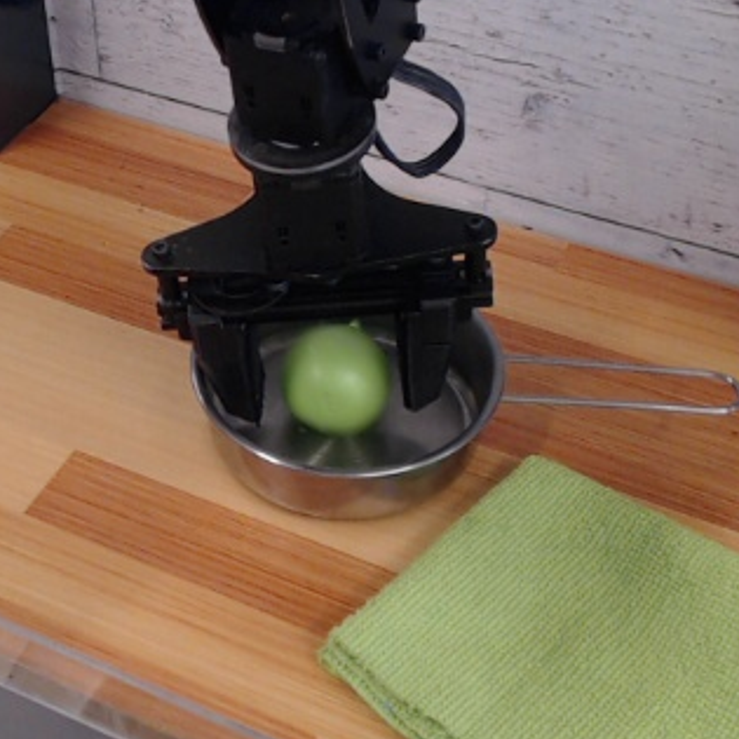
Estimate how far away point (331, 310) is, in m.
0.429
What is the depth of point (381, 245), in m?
0.411
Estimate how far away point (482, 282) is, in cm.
42.1
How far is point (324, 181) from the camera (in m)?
0.382
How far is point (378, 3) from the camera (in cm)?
35.1
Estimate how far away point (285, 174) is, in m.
0.369
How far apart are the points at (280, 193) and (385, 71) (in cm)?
4.4
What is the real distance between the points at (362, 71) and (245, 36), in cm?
3.0
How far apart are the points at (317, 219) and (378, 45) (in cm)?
5.5
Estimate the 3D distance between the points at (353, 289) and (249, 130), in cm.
7.0
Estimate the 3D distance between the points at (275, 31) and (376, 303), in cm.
10.3
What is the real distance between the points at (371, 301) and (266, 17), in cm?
10.2
